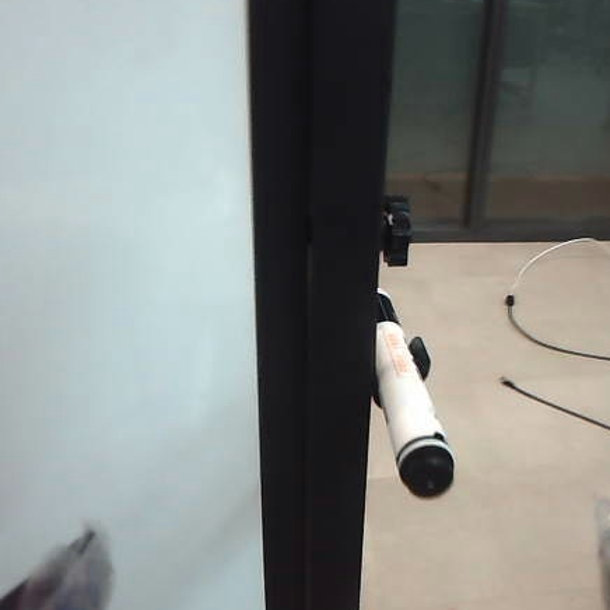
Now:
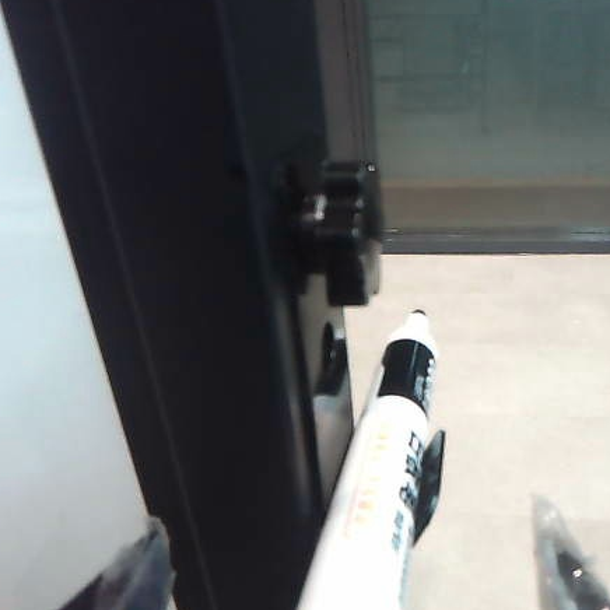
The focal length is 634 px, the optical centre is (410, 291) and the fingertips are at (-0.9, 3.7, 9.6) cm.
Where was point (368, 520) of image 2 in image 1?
[407, 371]
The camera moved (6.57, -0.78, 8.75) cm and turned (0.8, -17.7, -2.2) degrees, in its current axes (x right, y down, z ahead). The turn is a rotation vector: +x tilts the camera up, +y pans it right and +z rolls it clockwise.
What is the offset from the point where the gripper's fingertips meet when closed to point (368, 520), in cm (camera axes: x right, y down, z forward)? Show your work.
In image 1: (407, 371)
Lens distortion: small
Corrected for the turn = (407, 371) rotated by (-0.8, 17.7, 2.2) degrees = (606, 388)
Parallax in x = 606 - 368 = 238 px
Pixels from centre = 606 - 410 = 196 px
Depth = (focal length * move right - pixels from centre * move ahead) / parallax = (634 * 6.57 - 196 * 8.75) / 238 = (4165.38 - 1715) / 238 = 2450.38 / 238 = 10.3 cm
Right of the camera = (x - centre x) * depth / focal length = (368 - 410) * 10.3 / 634 = -0.7 cm
Down from the camera = (y - centre y) * depth / focal length = (520 - 291) * 10.3 / 634 = 3.7 cm
From the fingertips = (right, down, depth) - fingertips = (-0.7, 3.7, 10.3) - (-0.9, 3.7, 9.6) = (0.2, 0.0, 0.7) cm
If I closed now, would that point be between the fingertips? maybe
